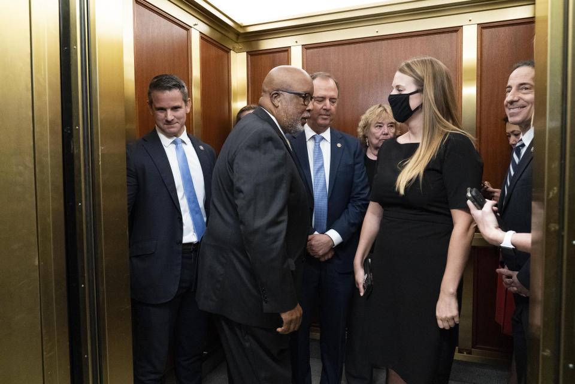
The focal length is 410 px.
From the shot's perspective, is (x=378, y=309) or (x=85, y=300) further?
(x=378, y=309)

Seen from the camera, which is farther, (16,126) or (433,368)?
(433,368)

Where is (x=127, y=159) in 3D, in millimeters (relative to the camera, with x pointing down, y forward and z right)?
(-152, 1959, -761)

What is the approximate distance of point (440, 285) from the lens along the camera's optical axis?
1591mm

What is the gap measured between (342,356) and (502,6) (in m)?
2.36

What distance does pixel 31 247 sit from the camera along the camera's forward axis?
106 cm

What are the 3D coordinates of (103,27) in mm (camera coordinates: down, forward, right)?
(-432, 1088, -484)

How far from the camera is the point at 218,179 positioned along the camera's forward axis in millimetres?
1581

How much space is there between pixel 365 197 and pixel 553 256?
1.56 meters

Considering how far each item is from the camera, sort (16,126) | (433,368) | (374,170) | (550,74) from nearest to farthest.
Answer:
(550,74) < (16,126) < (433,368) < (374,170)

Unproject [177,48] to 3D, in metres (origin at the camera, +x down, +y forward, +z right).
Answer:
(-0.89, 2.55, -0.68)

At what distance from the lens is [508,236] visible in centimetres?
132

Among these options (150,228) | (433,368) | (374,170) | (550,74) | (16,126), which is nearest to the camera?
(550,74)

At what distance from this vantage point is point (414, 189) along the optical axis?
1.61 metres

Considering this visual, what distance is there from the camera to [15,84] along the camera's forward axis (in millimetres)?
1018

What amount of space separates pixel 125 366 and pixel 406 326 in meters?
1.04

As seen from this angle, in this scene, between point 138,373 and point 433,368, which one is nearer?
point 433,368

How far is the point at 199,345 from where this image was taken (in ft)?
7.15

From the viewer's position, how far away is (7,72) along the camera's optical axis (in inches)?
39.6

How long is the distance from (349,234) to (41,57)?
166cm

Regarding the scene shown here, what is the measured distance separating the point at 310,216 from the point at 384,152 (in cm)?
43

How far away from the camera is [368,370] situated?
2.38 metres

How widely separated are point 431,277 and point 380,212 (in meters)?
0.41
